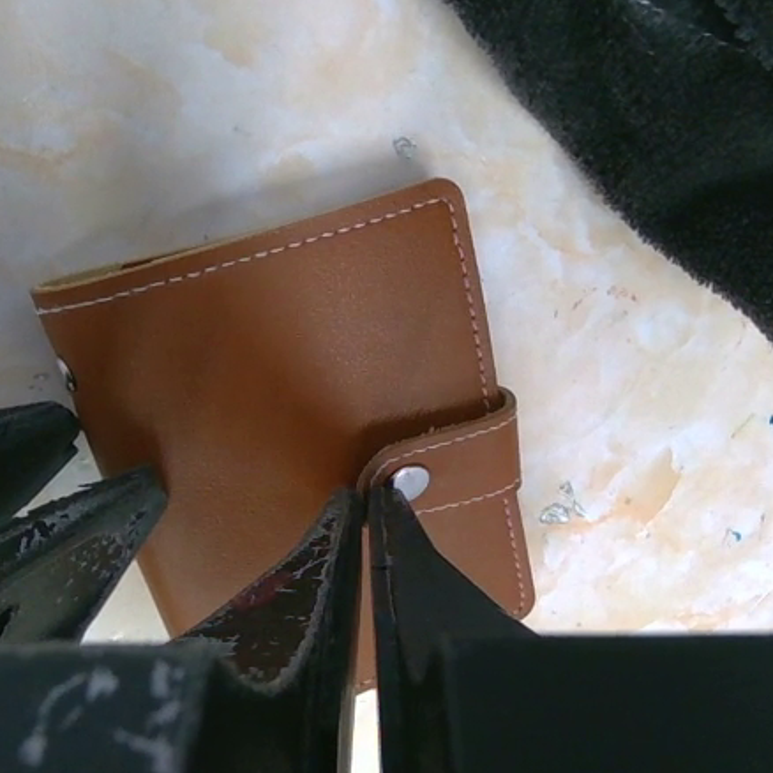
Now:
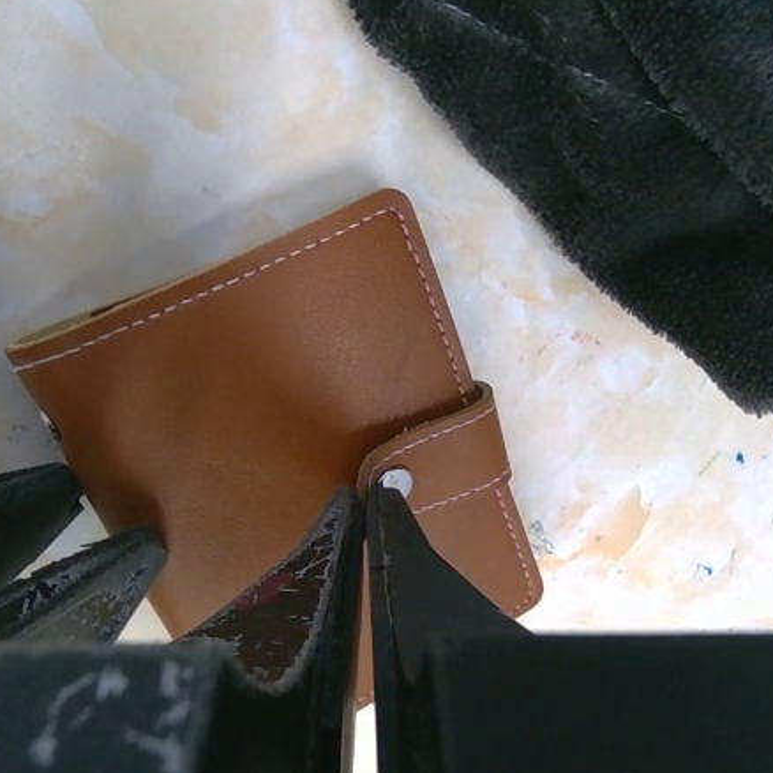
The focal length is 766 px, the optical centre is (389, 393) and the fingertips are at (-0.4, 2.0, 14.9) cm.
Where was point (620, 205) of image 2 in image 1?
[671, 145]
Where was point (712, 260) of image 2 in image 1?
[765, 204]
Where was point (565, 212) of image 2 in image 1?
[610, 156]
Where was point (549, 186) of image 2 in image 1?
[594, 127]
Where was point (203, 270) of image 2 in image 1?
[247, 235]
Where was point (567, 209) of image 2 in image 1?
[612, 152]
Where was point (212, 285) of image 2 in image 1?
[256, 251]
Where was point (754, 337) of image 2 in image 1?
out of view
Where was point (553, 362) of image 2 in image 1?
[588, 318]
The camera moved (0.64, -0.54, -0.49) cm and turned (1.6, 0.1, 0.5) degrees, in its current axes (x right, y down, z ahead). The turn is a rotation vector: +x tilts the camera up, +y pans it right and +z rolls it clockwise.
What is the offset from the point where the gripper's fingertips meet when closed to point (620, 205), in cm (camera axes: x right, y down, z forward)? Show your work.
In image 1: (671, 145)
Lens distortion: small
With the camera's turn undone = (671, 145) rotated by (-1.6, -0.1, -0.5) degrees = (665, 166)
Parallax in x = 665 − 620 = 45 px
Pixels from centre = 665 − 389 = 276 px
Depth = (focal length × move right − pixels from centre × move ahead) / parallax = (766 × 0.64 − 276 × (-0.49)) / 45 = (490.24 − (-135.24)) / 45 = 625.48 / 45 = 13.9 cm
Right of the camera = (x − centre x) × depth / focal length = (620 − 389) × 13.9 / 766 = 4.2 cm
Down from the camera = (y − centre y) × depth / focal length = (205 − 393) × 13.9 / 766 = -3.4 cm
From the fingertips = (right, down, depth) − fingertips = (4.2, -3.4, 13.9) − (-0.4, 2.0, 14.9) = (4.6, -5.4, -1.0) cm
Between the fingers? no
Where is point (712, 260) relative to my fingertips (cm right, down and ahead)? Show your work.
In image 1: (765, 204)
Lens distortion: small
With the camera's turn undone = (765, 204) rotated by (-1.6, -0.1, -0.5) degrees = (759, 223)
Parallax in x = 759 − 712 = 47 px
Pixels from centre = 759 − 389 = 370 px
Depth = (focal length × move right − pixels from centre × move ahead) / parallax = (766 × 0.64 − 370 × (-0.49)) / 47 = (490.24 − (-181.3)) / 47 = 671.54 / 47 = 14.3 cm
Right of the camera = (x − centre x) × depth / focal length = (712 − 389) × 14.3 / 766 = 6.0 cm
Down from the camera = (y − centre y) × depth / focal length = (260 − 393) × 14.3 / 766 = -2.5 cm
From the fingertips = (right, down, depth) − fingertips = (6.0, -2.5, 14.3) − (-0.4, 2.0, 14.9) = (6.4, -4.5, -0.6) cm
Between the fingers? no
